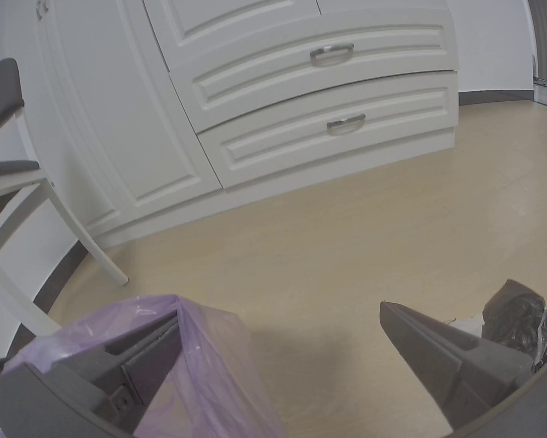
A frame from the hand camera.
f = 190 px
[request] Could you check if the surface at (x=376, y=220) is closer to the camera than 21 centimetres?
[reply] no
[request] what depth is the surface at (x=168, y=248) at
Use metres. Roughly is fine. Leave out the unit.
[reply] 0.60
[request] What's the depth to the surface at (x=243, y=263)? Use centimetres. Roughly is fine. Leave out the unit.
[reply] 43
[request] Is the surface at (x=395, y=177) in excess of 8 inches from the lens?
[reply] yes
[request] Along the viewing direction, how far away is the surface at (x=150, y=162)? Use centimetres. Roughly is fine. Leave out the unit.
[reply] 54
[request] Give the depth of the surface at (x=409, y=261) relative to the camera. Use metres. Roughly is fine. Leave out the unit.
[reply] 0.28
